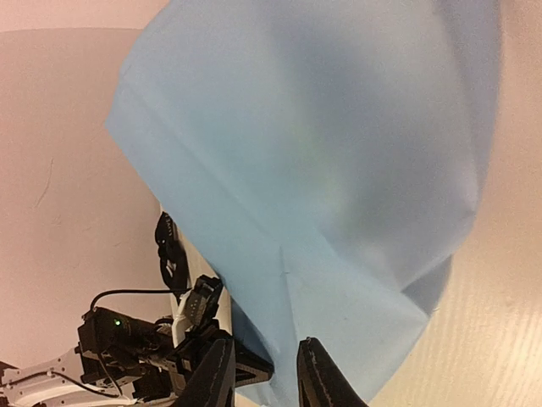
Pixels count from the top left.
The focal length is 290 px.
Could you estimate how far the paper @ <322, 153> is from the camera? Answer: 7.7 inches
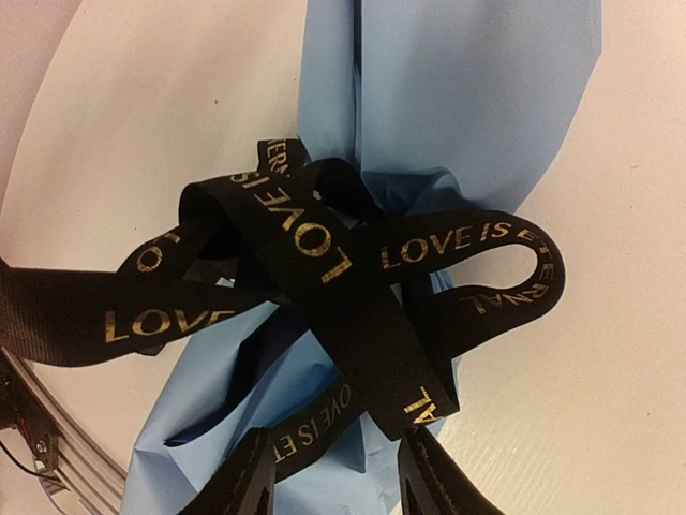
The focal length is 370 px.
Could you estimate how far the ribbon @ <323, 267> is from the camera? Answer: 3.9 inches
